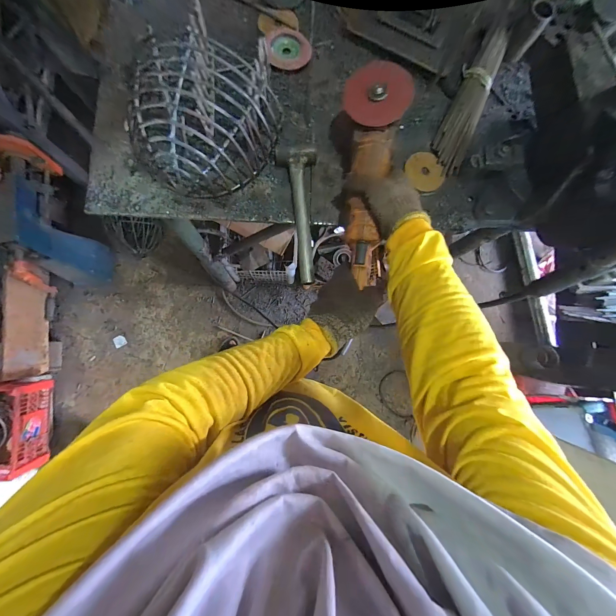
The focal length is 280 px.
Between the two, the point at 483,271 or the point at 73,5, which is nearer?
the point at 73,5

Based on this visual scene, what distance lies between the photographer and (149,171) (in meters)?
0.458

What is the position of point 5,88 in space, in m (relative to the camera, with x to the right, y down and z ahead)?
(-0.999, -0.726, 0.914)

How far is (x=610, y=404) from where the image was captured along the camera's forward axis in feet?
3.126

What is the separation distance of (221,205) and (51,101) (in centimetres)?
108.1

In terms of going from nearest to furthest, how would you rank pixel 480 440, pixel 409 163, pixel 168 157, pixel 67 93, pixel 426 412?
pixel 480 440 < pixel 426 412 < pixel 168 157 < pixel 409 163 < pixel 67 93

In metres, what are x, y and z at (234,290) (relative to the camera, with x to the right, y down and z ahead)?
(-0.353, -0.087, 1.334)

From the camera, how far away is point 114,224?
4.015ft

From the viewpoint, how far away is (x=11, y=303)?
1.030 metres

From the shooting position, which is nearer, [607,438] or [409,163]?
[409,163]

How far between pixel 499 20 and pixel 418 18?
0.149 m

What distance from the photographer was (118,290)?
4.321ft

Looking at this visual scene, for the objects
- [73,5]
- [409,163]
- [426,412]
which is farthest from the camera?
[73,5]

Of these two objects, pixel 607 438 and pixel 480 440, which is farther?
pixel 607 438

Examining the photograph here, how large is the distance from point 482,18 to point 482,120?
0.177 metres

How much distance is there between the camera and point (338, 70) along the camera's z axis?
52.8 centimetres

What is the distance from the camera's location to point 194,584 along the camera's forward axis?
0.402ft

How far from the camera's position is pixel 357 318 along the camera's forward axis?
1.256 ft

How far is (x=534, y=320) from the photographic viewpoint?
1.400 metres

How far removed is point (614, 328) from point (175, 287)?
1.740 meters

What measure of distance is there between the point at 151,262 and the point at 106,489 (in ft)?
4.369

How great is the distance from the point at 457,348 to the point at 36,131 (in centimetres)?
154.9

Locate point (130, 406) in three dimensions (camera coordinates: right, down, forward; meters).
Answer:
(-0.169, 0.094, 0.264)
